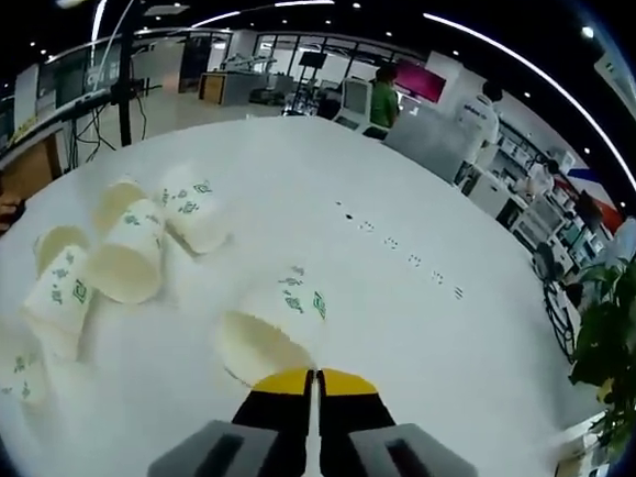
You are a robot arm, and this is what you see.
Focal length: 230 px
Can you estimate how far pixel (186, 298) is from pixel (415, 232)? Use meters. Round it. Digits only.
0.36
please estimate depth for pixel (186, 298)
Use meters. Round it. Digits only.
0.18
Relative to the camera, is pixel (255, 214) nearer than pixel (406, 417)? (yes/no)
No.
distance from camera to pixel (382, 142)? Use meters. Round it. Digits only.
1.23
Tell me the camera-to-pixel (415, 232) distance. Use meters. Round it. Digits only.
0.38
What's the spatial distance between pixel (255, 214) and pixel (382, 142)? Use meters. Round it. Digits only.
1.17
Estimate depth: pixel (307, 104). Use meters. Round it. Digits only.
4.22
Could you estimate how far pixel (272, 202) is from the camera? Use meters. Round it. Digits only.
0.33
